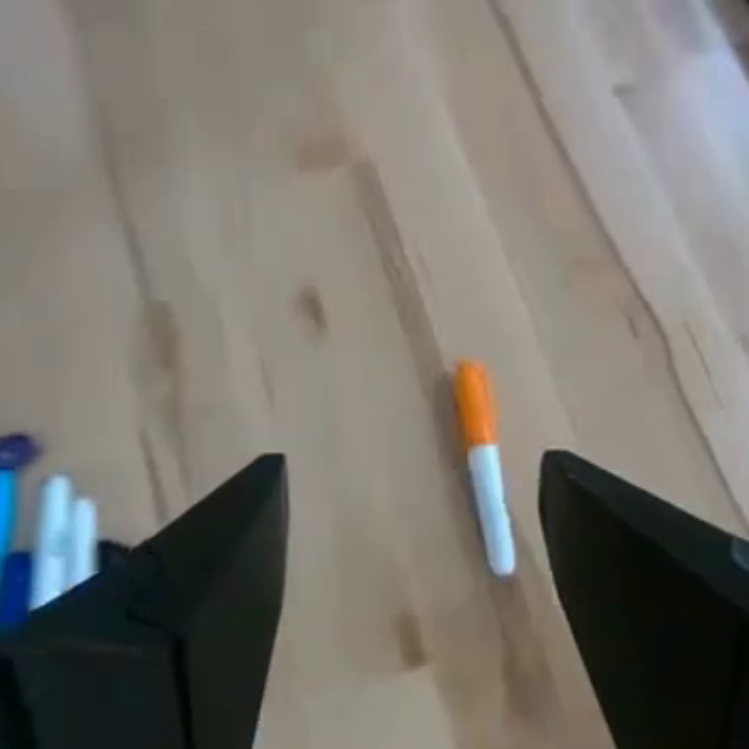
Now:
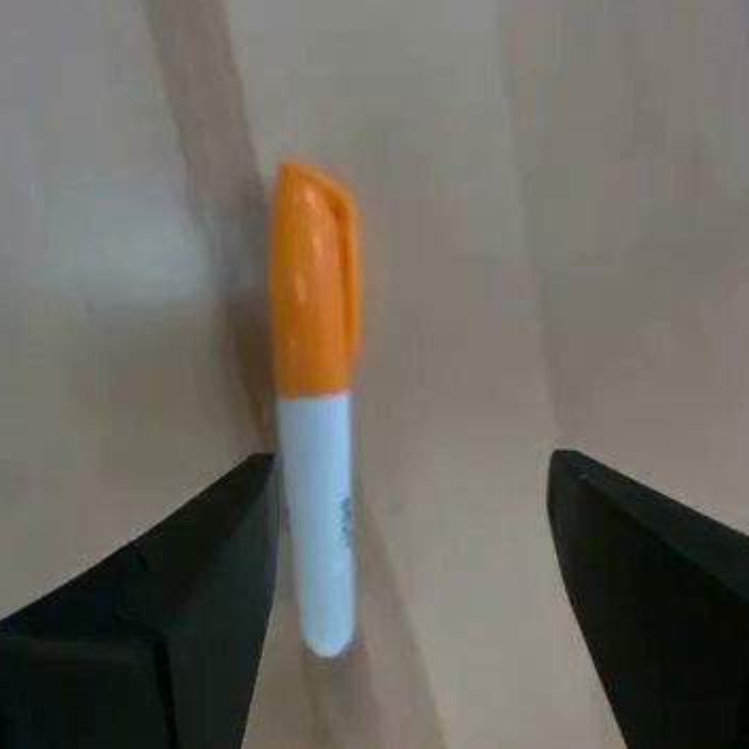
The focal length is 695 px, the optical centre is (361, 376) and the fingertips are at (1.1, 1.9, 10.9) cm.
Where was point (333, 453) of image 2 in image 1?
[493, 471]
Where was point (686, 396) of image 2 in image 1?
[645, 444]
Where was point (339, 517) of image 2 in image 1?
[501, 501]
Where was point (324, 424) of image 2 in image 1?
[487, 457]
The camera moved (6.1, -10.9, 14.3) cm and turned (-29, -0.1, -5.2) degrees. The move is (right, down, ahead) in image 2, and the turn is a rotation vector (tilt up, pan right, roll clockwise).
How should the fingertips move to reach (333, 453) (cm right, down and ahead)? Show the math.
In image 1: (493, 471)
Lens distortion: small
With the camera's turn undone = (493, 471) rotated by (29, 0.1, 5.2) degrees = (509, 120)
Disparity in y = 120 − 453 = -333 px
Pixels from centre = 120 − 376 = -256 px
Depth = (focal length × move down − pixels from centre × move ahead) ÷ disparity = (695 × (-10.9) − (-256) × 14.3) ÷ (-333) = (-7575.5 − (-3660.8)) ÷ (-333) = -3914.7 ÷ (-333) = 11.8 cm
Right of the camera = (x − centre x) × depth ÷ focal length = (333 − 361) × 11.8 ÷ 695 = -0.5 cm
Down from the camera = (y − centre y) × depth ÷ focal length = (453 − 376) × 11.8 ÷ 695 = 1.3 cm
Offset = (right, down, depth) − fingertips = (-0.5, 1.3, 11.8) − (1.1, 1.9, 10.9) = (-1.6, -0.6, 0.9) cm
Between the fingers? maybe
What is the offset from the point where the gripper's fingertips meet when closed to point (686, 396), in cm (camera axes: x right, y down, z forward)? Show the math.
In image 1: (645, 444)
Lens distortion: small
With the camera's turn undone = (645, 444) rotated by (29, 0.1, 5.2) degrees = (677, 105)
Disparity in y = 105 − 396 = -291 px
Pixels from centre = 105 − 376 = -271 px
Depth = (focal length × move down − pixels from centre × move ahead) ÷ disparity = (695 × (-10.9) − (-271) × 14.3) ÷ (-291) = (-7575.5 − (-3875.3)) ÷ (-291) = -3700.2 ÷ (-291) = 12.7 cm
Right of the camera = (x − centre x) × depth ÷ focal length = (686 − 361) × 12.7 ÷ 695 = 5.9 cm
Down from the camera = (y − centre y) × depth ÷ focal length = (396 − 376) × 12.7 ÷ 695 = 0.4 cm
Offset = (right, down, depth) − fingertips = (5.9, 0.4, 12.7) − (1.1, 1.9, 10.9) = (4.8, -1.5, 1.8) cm
Between the fingers? no
